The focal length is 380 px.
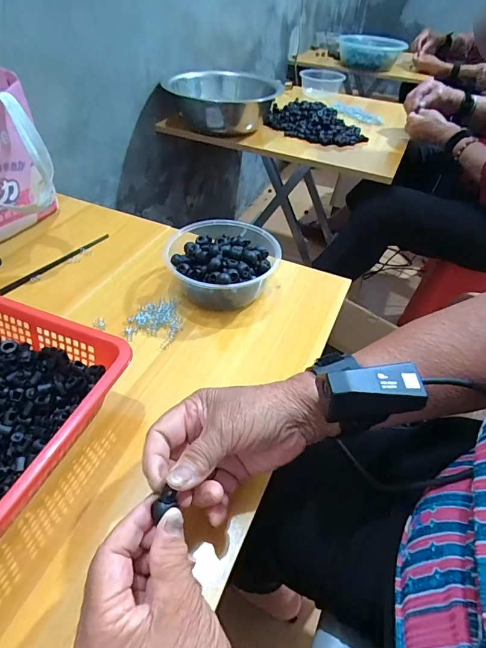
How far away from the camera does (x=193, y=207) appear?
4.015ft

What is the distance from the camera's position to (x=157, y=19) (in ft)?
2.620

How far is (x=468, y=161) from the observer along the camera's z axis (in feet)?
2.822

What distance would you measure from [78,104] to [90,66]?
0.072 m

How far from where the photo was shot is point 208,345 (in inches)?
17.26

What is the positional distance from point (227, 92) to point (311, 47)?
92.0 centimetres

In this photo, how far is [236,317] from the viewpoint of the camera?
468mm

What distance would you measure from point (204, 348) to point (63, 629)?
26.4cm

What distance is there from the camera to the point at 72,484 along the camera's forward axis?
1.048 feet

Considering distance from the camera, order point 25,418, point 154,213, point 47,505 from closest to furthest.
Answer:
point 47,505 < point 25,418 < point 154,213

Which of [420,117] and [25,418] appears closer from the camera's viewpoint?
[25,418]

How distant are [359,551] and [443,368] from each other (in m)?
0.165

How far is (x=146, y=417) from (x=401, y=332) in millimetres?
245

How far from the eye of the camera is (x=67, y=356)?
14.13 inches

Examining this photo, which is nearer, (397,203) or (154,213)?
(397,203)

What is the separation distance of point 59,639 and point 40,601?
0.093ft

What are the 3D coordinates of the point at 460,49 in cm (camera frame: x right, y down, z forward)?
(106.9, -134.8, 186.8)

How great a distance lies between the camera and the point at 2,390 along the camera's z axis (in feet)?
1.125

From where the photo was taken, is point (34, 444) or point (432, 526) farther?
point (34, 444)

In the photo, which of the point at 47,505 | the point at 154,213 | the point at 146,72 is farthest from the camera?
the point at 154,213

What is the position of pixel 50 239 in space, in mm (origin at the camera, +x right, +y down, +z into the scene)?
(-289, -128, 572)

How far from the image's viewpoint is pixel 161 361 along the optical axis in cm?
41.9

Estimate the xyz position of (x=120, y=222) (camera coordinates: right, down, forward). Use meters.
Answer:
(-0.195, -0.162, 0.605)
